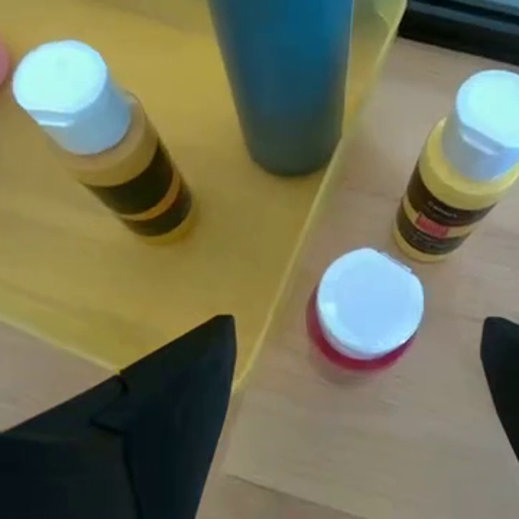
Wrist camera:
the red paint bottle at x=366, y=307 - width (inches): 1.1
the yellow tray at x=35, y=275 camera depth (inches): 8.7
